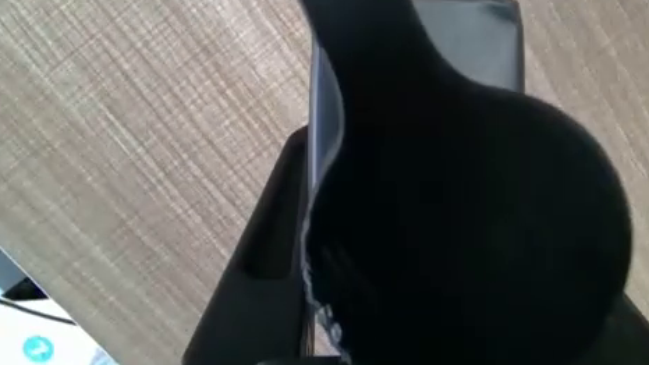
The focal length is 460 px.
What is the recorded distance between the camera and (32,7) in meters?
0.145

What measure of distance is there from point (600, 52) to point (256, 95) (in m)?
0.119

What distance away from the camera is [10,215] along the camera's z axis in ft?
0.516

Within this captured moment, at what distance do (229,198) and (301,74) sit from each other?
4.8 cm

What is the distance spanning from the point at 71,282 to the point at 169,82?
7.6 cm

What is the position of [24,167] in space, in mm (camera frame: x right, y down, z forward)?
(-98, -5, 154)

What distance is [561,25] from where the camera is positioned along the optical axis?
148 mm

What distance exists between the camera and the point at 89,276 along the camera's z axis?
0.162 m

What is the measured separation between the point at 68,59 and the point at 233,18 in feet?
0.176

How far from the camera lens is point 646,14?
5.81 inches

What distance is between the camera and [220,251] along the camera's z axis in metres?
0.162

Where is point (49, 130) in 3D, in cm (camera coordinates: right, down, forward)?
(-8.9, -1.7, 15.2)

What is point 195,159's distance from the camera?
0.155 meters

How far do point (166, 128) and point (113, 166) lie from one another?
0.071 feet

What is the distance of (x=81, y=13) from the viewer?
145 millimetres

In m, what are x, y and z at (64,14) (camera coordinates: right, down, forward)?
(-0.081, -0.053, 0.145)

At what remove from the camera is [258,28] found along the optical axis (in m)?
0.147
